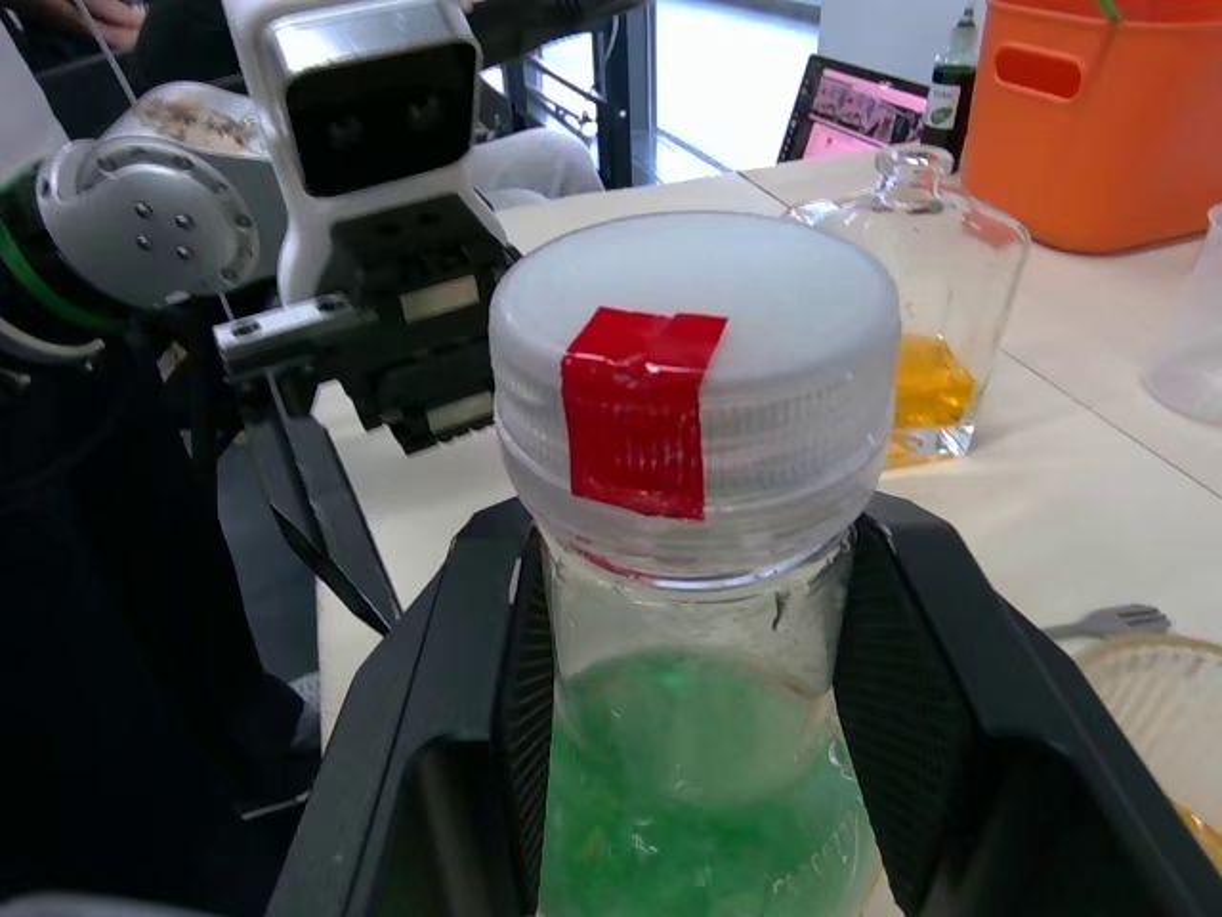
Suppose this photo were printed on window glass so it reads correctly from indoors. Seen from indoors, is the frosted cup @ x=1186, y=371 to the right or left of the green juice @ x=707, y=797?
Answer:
right
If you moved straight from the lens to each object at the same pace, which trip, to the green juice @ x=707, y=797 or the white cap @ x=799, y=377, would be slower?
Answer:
the green juice
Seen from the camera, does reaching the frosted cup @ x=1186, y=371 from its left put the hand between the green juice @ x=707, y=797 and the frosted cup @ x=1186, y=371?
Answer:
yes
